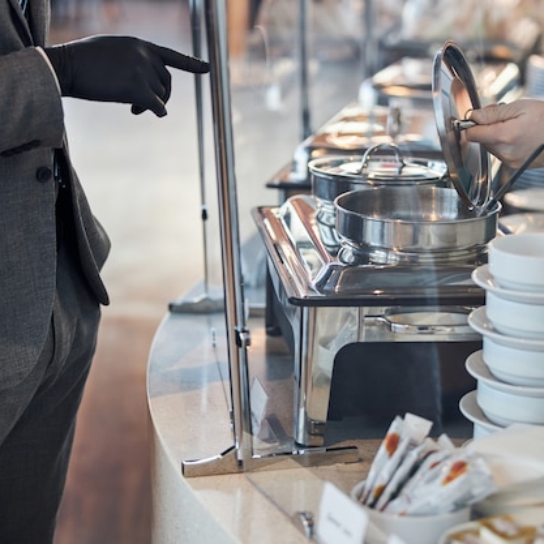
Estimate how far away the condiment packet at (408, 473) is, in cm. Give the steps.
Edge pixels: (432, 440), (373, 507)
True span ~ 8.3 cm
Span in the image = sqrt((432 - 373)**2 + (507 - 440)**2) = 89 px
Focal length ~ 1040 px
Depth = focal length * true span / span in the image = 1040 * 8.3 / 89 = 97.0 cm
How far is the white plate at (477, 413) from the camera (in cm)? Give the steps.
Edge pixels: (462, 396), (491, 434)
True span ~ 5.2 cm
Span in the image = sqrt((491 - 462)**2 + (434 - 396)**2) = 48 px
Depth = focal length * true span / span in the image = 1040 * 5.2 / 48 = 112.7 cm
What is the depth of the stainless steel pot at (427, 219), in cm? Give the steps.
Edge pixels: (334, 219), (497, 219)
True span ~ 19.7 cm
Span in the image = 497 - 334 = 163 px
Depth = focal length * true span / span in the image = 1040 * 19.7 / 163 = 125.7 cm
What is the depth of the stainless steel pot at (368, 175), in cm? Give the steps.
Edge pixels: (312, 195), (445, 163)
True span ~ 19.2 cm
Span in the image = sqrt((445 - 312)**2 + (195 - 163)**2) = 137 px
Depth = focal length * true span / span in the image = 1040 * 19.2 / 137 = 145.8 cm
